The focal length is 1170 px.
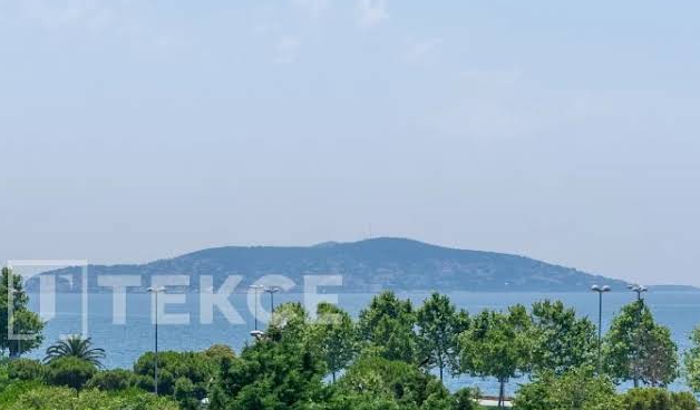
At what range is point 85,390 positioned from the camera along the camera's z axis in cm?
4915

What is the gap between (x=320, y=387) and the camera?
3265 cm

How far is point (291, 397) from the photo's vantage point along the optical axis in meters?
32.1

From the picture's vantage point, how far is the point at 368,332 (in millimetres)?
80320

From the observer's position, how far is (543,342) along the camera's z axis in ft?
245

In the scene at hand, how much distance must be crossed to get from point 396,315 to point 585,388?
29.9 meters

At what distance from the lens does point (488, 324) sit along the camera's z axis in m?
78.1

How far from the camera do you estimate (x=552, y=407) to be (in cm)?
4544

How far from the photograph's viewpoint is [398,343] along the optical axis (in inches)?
3010

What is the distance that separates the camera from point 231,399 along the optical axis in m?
32.4

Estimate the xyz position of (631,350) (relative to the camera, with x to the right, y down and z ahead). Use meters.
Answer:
(18.38, 9.74, 80.22)

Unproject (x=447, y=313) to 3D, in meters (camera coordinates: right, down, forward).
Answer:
(6.41, 7.32, 79.44)

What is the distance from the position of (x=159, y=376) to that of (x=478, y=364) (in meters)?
20.7

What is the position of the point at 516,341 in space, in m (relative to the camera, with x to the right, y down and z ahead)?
(10.10, 8.46, 73.50)

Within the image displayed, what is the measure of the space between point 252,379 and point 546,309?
4754 centimetres
